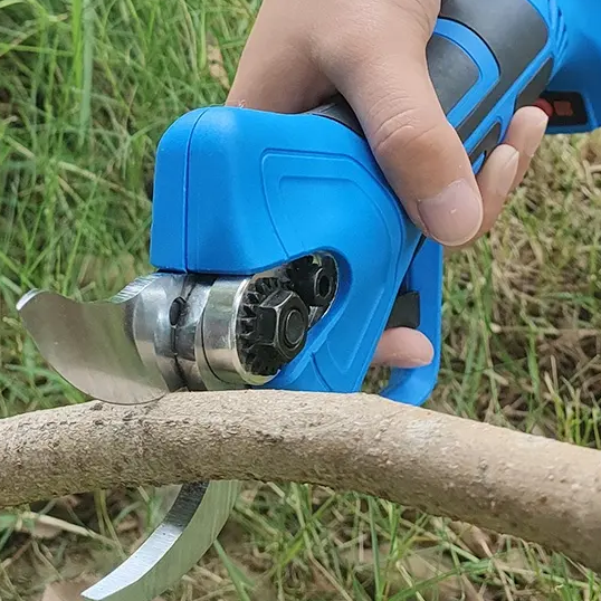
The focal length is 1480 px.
1. Give me the depth of the blue tool housing at (482, 65). Answer in a sentence.
Along the camera's viewing axis, the blue tool housing at (482, 65) is 464 mm out.
2. How much distance lies between the pivot bolt at (275, 333) and point (592, 261), point to point? Answer in a sentence.
In the real scene, the pivot bolt at (275, 333) and point (592, 261) are separated by 218 mm, point to point.
3. Is point (163, 76) at less than 330 mm from the camera? Write 1 for yes and 0 for no.
0
4. How far from point (570, 228) is the blue tool housing at (482, 65)? Answer in a sentence.
Taking depth into account, the blue tool housing at (482, 65) and point (570, 228) are 130 mm apart.
5. Does the camera see the pivot bolt at (275, 333) from a shorter distance than point (592, 261)? Write 1 for yes and 0 for no.
1
6. Camera-wise, point (570, 228) or point (531, 65), which is closer? Answer in a sentence.
Of the two, point (570, 228) and point (531, 65), the one nearest the camera is point (531, 65).
7. What distance is there between point (163, 76) and point (531, 65)? Answer in a sentence.
Point (163, 76) and point (531, 65) are 158 mm apart.
